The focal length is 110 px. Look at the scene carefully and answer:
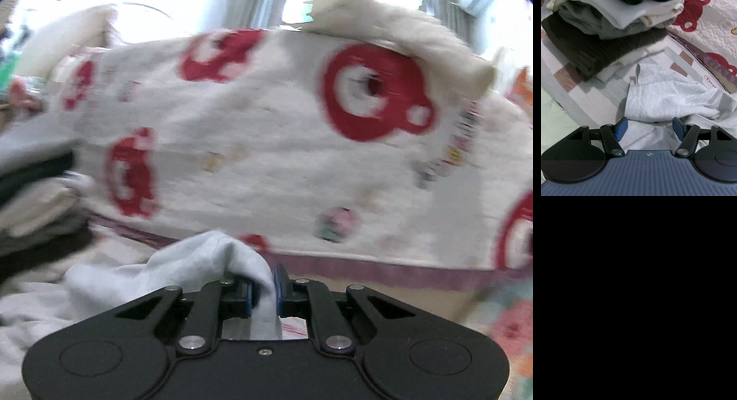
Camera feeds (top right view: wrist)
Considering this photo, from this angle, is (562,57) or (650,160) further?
(562,57)

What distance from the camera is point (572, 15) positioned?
15.6 centimetres

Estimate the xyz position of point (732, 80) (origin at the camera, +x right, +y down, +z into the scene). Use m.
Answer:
(0.465, -0.087, 0.422)

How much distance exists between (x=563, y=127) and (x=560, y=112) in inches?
1.16

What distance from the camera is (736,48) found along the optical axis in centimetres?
32.3

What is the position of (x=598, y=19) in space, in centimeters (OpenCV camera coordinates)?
(-7.5, -13.6, 15.6)

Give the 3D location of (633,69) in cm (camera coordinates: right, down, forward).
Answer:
(-1.6, -7.7, 29.3)

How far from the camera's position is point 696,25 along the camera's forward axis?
0.38m

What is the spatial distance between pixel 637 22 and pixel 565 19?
6.88 inches

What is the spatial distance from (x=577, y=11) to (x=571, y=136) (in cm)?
21.8

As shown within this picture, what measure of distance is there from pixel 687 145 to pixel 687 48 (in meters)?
0.53

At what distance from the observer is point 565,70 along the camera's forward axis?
218 millimetres

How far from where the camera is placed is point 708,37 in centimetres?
38.5

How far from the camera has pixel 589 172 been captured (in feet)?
0.15

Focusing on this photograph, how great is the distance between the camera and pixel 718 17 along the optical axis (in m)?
0.30

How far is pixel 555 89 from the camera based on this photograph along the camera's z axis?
0.19 meters

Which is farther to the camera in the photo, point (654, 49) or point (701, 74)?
point (701, 74)

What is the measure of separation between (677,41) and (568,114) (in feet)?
1.72

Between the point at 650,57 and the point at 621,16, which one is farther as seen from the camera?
the point at 650,57

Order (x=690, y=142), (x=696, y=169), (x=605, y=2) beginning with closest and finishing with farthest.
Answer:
1. (x=696, y=169)
2. (x=690, y=142)
3. (x=605, y=2)

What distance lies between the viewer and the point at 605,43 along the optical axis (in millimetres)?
208

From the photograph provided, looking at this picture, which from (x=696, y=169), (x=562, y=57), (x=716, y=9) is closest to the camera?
(x=696, y=169)
